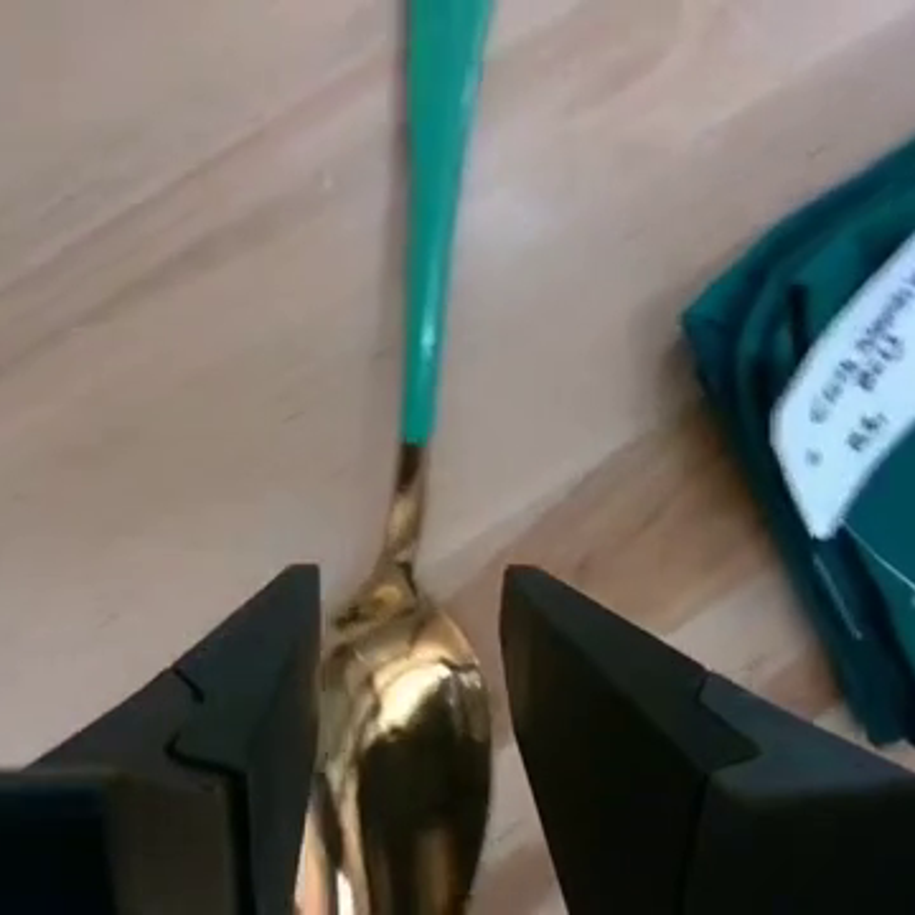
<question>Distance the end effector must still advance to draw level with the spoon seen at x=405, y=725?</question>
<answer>1.4 cm</answer>
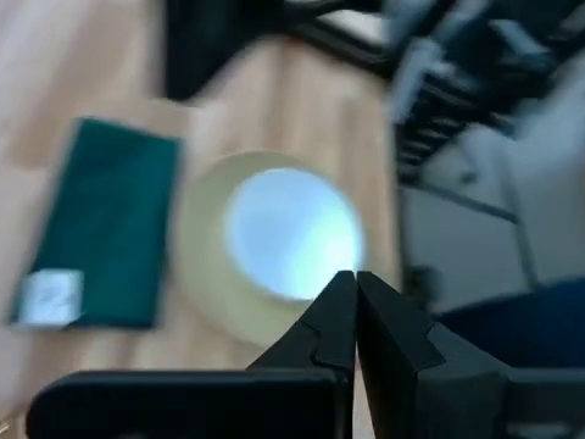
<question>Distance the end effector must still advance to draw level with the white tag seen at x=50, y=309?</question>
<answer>20.1 cm</answer>
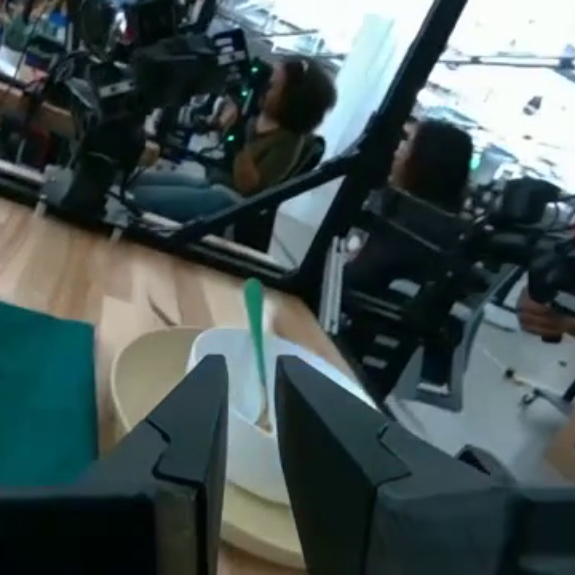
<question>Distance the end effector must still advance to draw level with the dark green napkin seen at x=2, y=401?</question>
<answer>19.6 cm</answer>
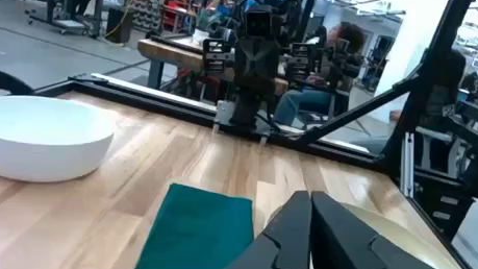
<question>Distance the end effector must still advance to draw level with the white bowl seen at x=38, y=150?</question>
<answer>24.3 cm</answer>
